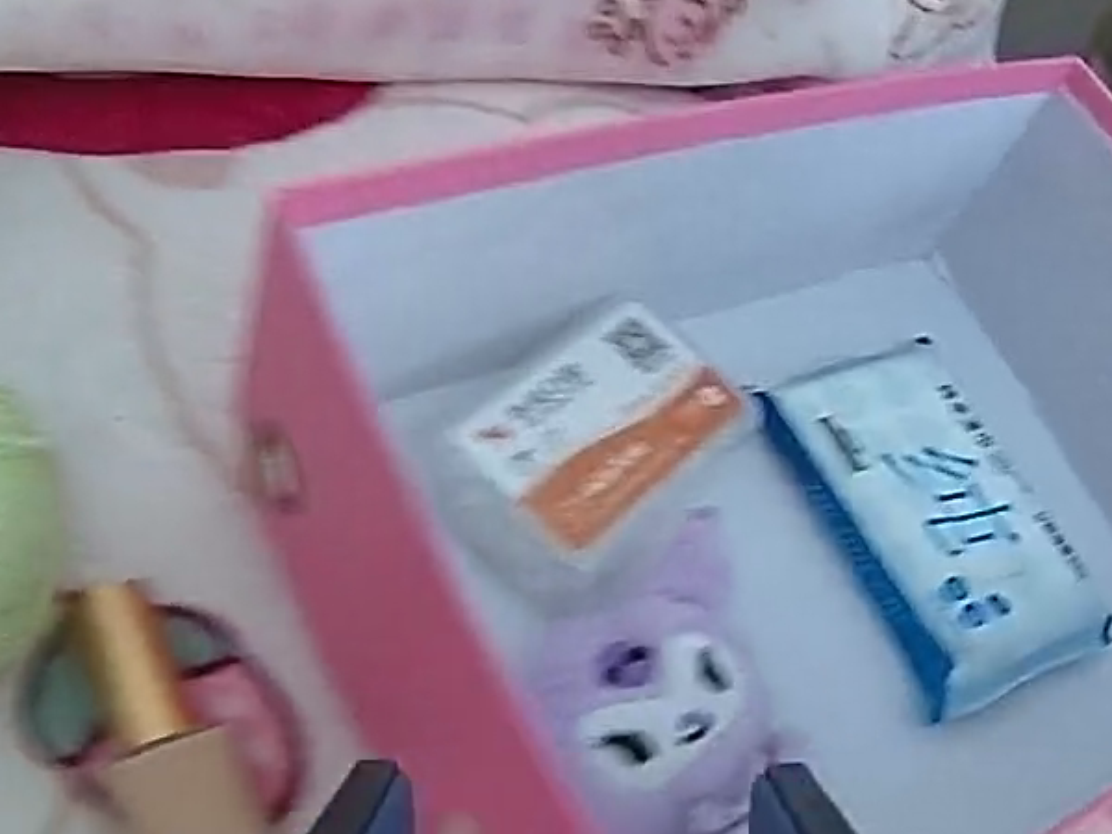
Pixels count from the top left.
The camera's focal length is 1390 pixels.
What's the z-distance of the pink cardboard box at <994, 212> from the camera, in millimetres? Approximately 481 mm.
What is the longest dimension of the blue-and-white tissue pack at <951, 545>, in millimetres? Approximately 119 mm.
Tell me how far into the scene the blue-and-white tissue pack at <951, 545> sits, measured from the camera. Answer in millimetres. Approximately 414 mm.
